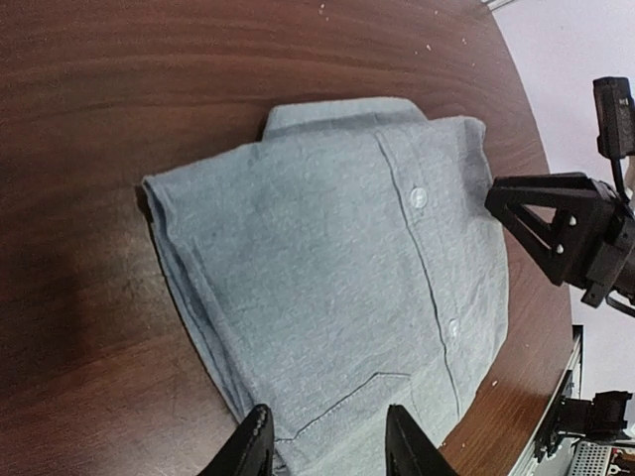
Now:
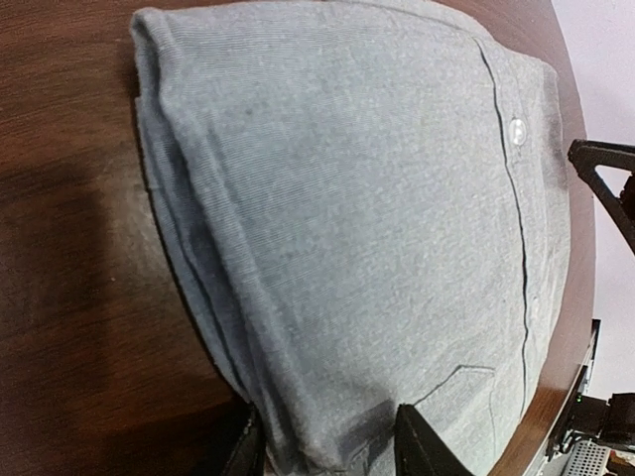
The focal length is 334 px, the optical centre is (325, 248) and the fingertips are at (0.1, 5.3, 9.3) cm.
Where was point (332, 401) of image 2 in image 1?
[280, 393]
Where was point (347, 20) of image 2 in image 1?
[267, 160]
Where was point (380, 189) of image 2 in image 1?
[295, 266]
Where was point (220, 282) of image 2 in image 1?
[208, 325]
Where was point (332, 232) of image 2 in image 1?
[267, 294]
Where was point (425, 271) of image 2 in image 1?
[334, 311]
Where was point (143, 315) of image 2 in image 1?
[167, 346]
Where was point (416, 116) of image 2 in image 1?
[319, 213]
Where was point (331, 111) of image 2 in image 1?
[261, 223]
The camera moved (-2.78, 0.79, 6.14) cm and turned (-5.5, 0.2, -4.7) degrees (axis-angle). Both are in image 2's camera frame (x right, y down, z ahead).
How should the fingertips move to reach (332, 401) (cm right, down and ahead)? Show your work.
In image 1: (280, 393)
Lens distortion: too large to triangulate
Depth ≈ 8.2 cm
Right of the camera ≈ 0.2 cm
Down from the camera ≈ 4.1 cm
Offset = (right, down, depth) − fingertips = (0.2, 4.1, 8.2) − (0.1, 5.3, 9.3) = (0.1, -1.2, -1.1) cm
Would closing now pinch that exact spot? maybe
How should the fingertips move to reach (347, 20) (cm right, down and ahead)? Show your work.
In image 1: (267, 160)
Lens distortion: too large to triangulate
Depth ≈ 8.4 cm
Right of the camera ≈ 0.7 cm
Down from the camera ≈ -6.8 cm
Offset = (right, down, depth) − fingertips = (0.7, -6.8, 8.4) − (0.1, 5.3, 9.3) = (0.6, -12.1, -0.9) cm
Would closing now pinch that exact spot? no
